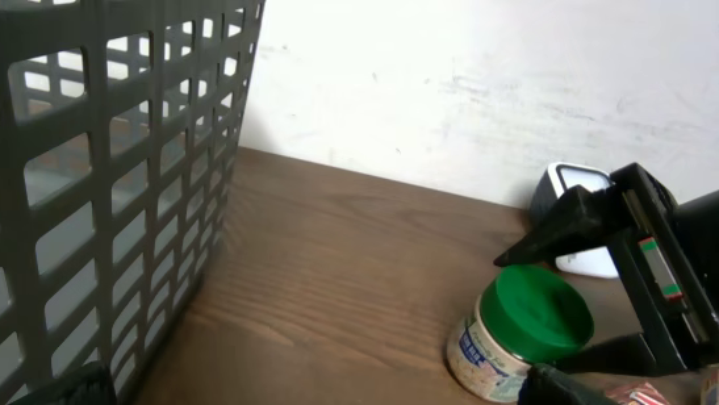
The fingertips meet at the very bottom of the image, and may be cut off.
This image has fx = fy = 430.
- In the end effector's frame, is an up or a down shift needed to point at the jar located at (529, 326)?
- down
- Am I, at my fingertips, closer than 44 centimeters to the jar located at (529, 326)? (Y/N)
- Y
